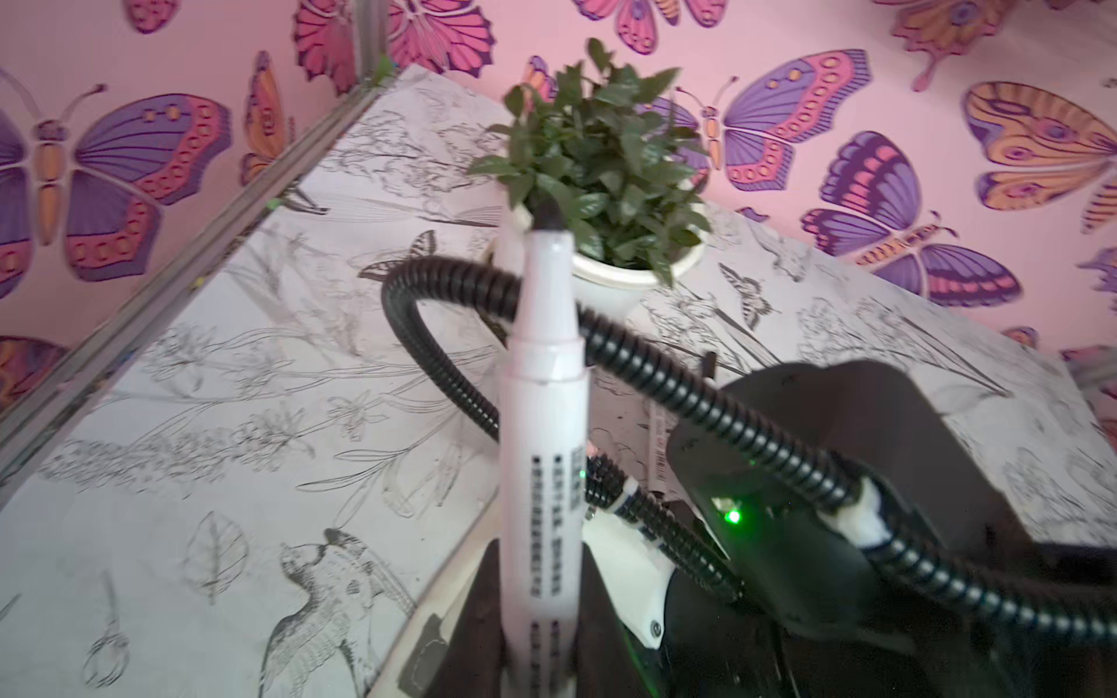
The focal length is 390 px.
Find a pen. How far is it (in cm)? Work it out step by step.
Pixel: (541, 460)
Endpoints: (501, 463), (585, 463)
Size in pixels = 585 - 501 = 84 px
Physical size ≈ 1.2 cm
Distance = focal length · physical size / size in pixels = 390 · 1.2 / 84 = 5.6 cm
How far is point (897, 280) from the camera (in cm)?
61.5
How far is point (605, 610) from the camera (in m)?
0.06
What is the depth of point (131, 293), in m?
0.35
